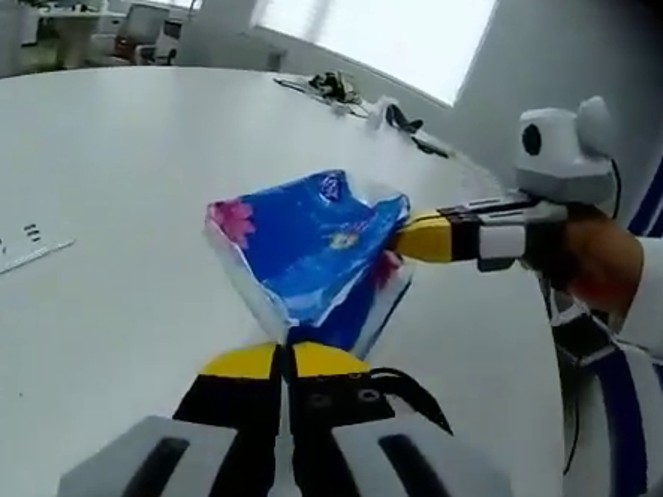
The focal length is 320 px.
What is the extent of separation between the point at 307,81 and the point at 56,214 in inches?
54.05

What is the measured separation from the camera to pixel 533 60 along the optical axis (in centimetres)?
145.2

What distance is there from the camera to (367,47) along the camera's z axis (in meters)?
1.883

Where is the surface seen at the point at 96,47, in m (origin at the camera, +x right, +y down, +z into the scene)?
(-1.898, -1.612, 1.645)

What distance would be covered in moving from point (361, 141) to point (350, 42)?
1592 millimetres

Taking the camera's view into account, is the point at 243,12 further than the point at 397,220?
Yes

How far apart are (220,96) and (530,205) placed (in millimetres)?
736

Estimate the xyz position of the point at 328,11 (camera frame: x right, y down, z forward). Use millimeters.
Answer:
(40, -1719, 1842)

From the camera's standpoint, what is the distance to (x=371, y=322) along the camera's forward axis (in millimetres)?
168

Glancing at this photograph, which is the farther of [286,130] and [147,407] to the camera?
[286,130]

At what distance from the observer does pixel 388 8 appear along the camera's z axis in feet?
5.544

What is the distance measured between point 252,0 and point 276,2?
0.217m

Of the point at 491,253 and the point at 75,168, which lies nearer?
the point at 491,253

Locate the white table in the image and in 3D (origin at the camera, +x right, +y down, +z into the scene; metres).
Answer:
(66, 207), at (-0.261, -0.032, 0.230)

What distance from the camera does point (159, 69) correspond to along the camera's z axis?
2.339ft

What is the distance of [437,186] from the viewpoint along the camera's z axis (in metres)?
0.785

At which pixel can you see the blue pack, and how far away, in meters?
(306, 244), 0.158 meters

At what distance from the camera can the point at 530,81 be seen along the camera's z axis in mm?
1524

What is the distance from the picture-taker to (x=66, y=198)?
9.35 inches
